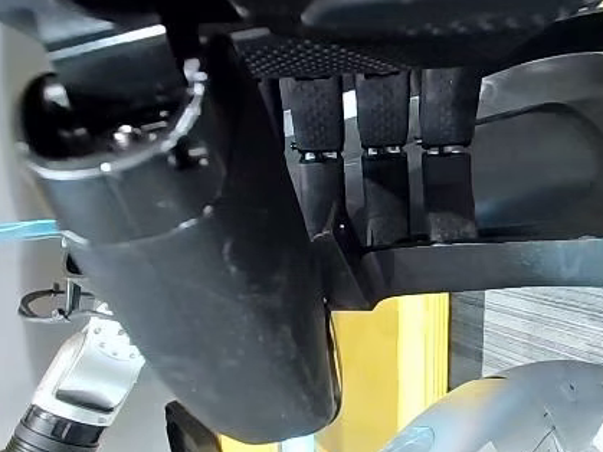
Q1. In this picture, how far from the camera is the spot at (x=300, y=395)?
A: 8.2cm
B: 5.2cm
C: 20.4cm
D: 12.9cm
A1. A

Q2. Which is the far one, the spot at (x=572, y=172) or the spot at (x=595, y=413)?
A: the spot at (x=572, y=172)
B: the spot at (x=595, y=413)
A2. B

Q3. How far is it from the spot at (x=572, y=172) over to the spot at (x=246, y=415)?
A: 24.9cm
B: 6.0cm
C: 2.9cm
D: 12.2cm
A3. D

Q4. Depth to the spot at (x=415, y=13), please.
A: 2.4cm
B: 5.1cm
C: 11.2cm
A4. B

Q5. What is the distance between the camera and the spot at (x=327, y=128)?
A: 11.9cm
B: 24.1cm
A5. A

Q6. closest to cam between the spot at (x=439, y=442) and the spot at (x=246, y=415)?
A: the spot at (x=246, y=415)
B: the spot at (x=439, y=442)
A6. A

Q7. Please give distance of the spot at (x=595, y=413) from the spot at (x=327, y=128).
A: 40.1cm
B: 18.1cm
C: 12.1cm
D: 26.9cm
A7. A

